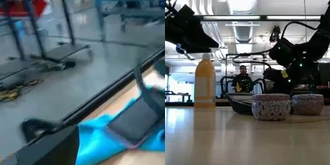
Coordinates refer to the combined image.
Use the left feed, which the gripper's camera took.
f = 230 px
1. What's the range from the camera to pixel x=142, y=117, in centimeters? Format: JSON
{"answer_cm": 37.8}
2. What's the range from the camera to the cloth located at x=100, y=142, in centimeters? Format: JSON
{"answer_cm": 36.4}
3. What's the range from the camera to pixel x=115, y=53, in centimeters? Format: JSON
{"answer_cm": 315.5}
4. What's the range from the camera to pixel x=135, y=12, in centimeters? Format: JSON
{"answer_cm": 343.0}
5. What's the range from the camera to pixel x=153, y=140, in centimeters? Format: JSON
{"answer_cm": 35.8}
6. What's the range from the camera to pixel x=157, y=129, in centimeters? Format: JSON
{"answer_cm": 36.0}
